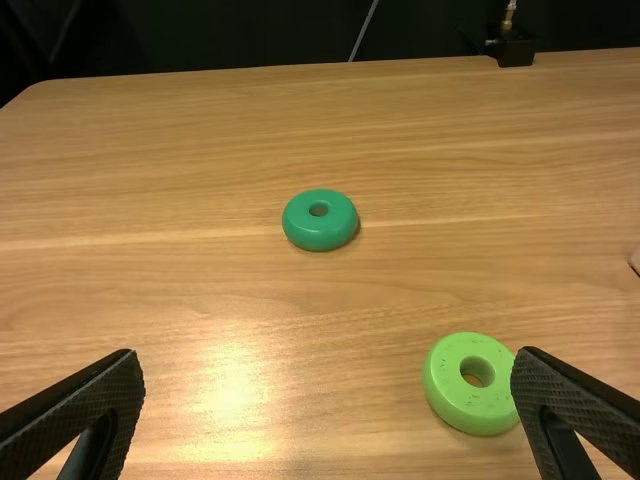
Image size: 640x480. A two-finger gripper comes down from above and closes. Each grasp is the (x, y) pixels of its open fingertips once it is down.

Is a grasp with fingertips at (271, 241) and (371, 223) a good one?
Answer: Yes

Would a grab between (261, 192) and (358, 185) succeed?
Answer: No

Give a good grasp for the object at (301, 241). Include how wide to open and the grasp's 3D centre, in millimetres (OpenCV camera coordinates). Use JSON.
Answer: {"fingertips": [[269, 228], [370, 221]], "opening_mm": 78, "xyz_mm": [-2, -10, 306]}

